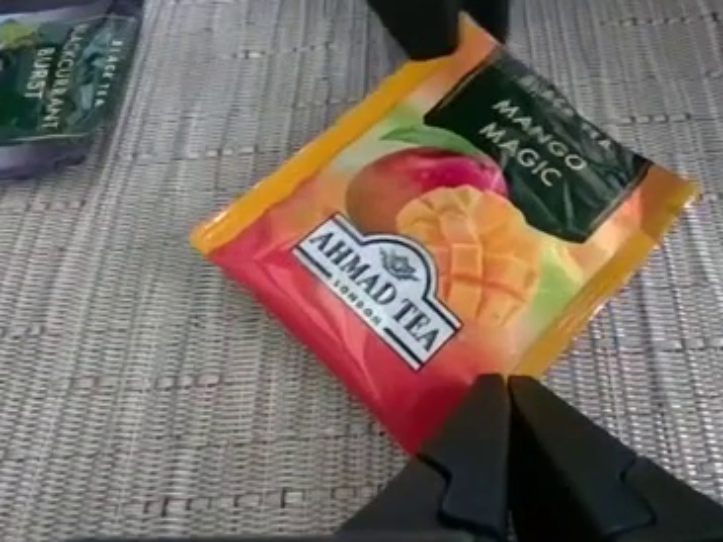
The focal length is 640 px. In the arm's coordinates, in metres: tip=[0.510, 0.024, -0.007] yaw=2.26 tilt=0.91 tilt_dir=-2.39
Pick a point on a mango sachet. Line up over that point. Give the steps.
Mango sachet: pixel (447, 248)
Spot straight below the gripper: (515, 409)
Error right in the image ≈ -0.011 m
Error up in the image ≈ 0.027 m
Image right, in the arm's axes = (cos(yaw), sin(yaw)) = (cos(2.26), sin(2.26)) = (-0.636, 0.772)
Image up, in the arm's axes = (-sin(yaw), cos(yaw)) = (-0.772, -0.636)
Move = error right × image right + error up × image up = -0.011 × (-0.636, 0.772) + 0.027 × (-0.772, -0.636) = (-0.014, -0.026) m
Goal = tip + move = (0.510, 0.024) + (-0.014, -0.026) = (0.496, -0.002) m
Distance to move = √((-0.014)² + (-0.026)²) = 0.030 m
Lined up already (within 0.02 m)? 0.030 ≥ 0.02, so no
